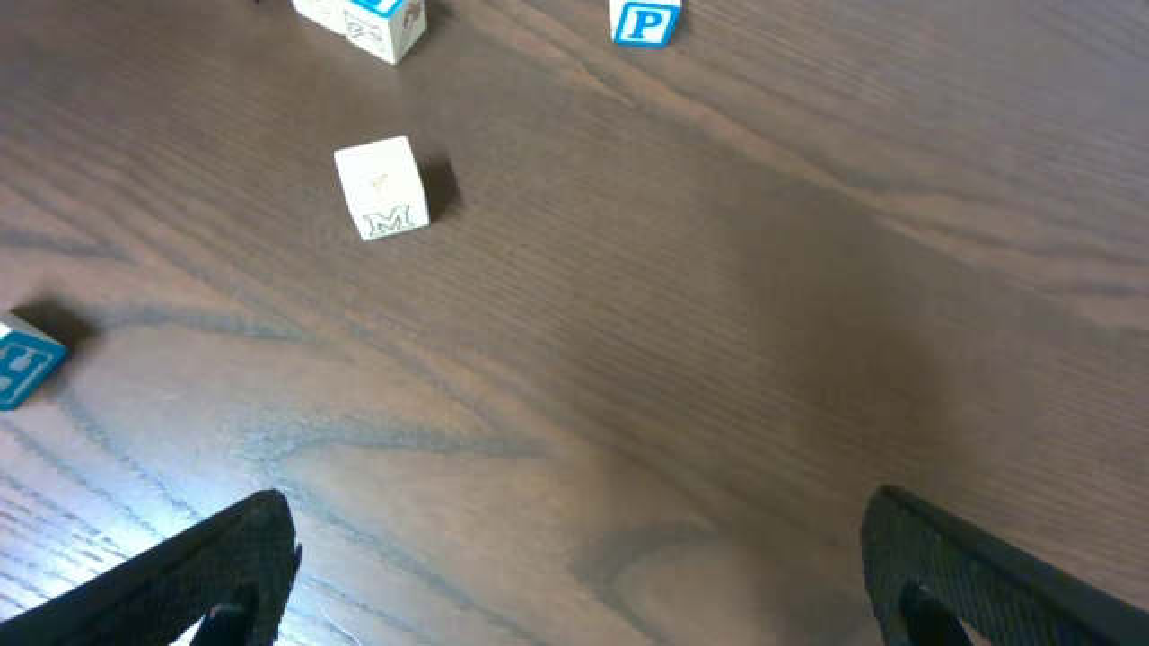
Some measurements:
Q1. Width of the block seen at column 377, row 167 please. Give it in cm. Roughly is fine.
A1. 3 cm

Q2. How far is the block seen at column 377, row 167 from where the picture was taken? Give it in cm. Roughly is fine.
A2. 24 cm

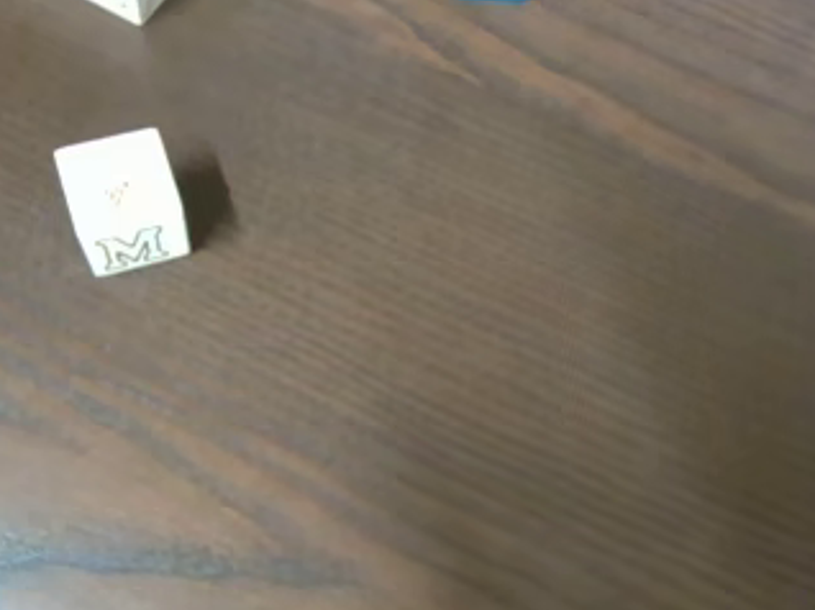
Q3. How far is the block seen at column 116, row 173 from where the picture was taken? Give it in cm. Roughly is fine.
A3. 24 cm

